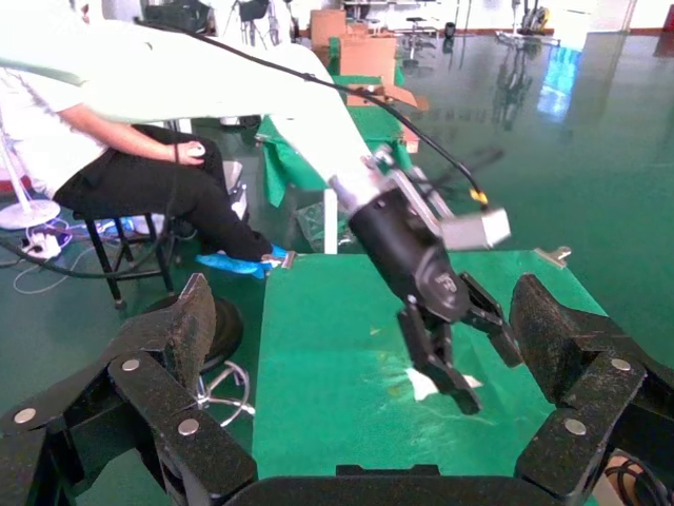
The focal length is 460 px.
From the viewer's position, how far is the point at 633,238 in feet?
6.693

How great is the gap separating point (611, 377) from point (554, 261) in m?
0.909

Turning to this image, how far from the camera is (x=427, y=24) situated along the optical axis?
14.242 ft

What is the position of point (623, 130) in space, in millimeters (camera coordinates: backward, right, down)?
(-3067, 1907, -816)

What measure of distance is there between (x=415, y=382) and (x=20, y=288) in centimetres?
196.8

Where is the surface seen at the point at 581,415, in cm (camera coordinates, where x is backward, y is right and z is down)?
(-8.2, 4.4, 2.9)

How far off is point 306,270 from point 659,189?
2.341 m

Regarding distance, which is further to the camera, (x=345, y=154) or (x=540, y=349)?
(x=345, y=154)

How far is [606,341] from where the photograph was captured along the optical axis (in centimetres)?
10.9

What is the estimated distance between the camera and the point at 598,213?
221.4 cm

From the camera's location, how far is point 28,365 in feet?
5.235

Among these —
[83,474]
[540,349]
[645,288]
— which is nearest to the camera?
[83,474]

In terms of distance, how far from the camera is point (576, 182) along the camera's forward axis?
2.472 m

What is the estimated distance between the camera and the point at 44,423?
84mm

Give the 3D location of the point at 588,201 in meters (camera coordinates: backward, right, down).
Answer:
(-2.317, 1.261, -0.256)

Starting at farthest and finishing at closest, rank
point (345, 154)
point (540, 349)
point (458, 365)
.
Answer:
point (458, 365) → point (345, 154) → point (540, 349)

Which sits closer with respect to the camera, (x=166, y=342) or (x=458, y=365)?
(x=166, y=342)

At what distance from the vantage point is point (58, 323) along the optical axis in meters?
1.777

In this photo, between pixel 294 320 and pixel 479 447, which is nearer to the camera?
pixel 479 447

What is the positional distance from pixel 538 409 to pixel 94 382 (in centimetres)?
63.8

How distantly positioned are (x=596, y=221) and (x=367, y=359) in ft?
6.198

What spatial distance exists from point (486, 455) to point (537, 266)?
1.541 feet

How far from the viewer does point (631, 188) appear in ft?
7.937
